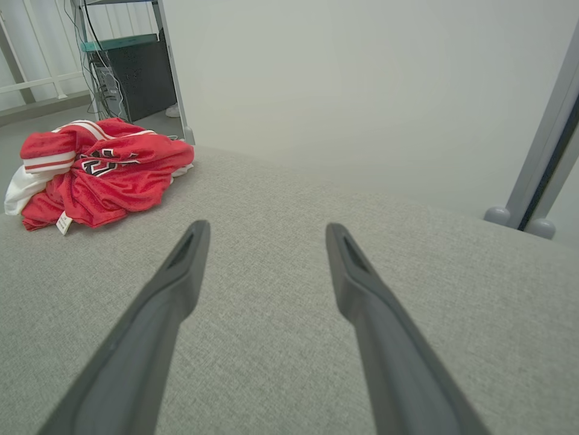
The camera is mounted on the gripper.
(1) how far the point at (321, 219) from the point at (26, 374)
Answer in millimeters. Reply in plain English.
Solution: The vector from the point at (321, 219) to the point at (26, 374) has a length of 288 mm.
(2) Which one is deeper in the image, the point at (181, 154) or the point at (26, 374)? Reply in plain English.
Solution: Between the point at (26, 374) and the point at (181, 154), the one lying at greater depth is the point at (181, 154).
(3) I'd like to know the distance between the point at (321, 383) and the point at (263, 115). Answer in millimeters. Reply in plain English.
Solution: The straight-line distance between the point at (321, 383) and the point at (263, 115) is 752 mm.
